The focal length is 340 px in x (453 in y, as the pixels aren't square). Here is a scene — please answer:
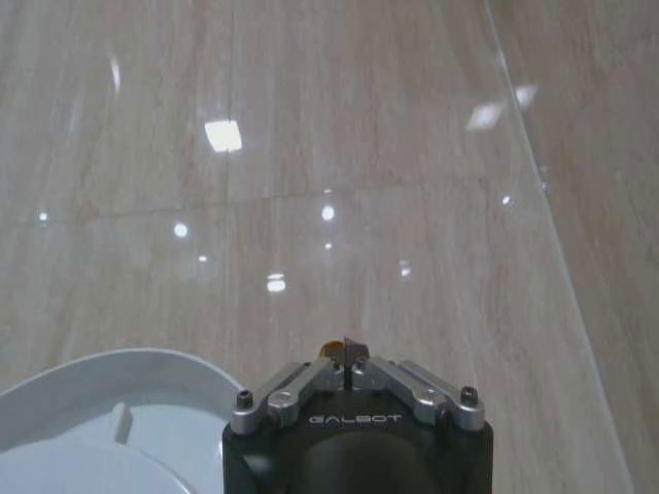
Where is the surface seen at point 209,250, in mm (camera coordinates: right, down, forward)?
(-235, 0, 626)

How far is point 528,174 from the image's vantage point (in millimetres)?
677

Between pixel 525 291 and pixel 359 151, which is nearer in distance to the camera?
pixel 525 291

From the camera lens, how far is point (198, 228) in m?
0.64

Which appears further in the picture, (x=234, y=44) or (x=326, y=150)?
(x=234, y=44)

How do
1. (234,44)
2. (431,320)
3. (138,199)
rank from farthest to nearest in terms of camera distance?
(234,44) > (138,199) > (431,320)

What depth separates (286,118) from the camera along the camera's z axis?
722 millimetres

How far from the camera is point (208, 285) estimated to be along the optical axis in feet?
1.98

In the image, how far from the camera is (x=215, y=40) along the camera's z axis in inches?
31.54

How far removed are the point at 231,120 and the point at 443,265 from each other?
1.622ft

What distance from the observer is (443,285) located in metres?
0.61

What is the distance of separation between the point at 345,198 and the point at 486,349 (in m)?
0.33

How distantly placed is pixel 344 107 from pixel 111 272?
0.52m

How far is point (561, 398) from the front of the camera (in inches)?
21.76

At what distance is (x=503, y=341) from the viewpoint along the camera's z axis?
57.9cm

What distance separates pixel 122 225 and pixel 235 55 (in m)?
0.38

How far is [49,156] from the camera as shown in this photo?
0.70 meters

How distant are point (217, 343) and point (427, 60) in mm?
641

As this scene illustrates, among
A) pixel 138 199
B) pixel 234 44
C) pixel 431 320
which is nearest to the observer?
pixel 431 320

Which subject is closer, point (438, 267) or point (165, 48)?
point (438, 267)

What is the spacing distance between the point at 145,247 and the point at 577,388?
0.79m

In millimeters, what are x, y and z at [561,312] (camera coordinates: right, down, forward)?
(402, 83, 595)

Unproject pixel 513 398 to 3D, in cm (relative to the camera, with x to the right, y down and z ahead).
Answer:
(29.3, 18.3, 55.1)
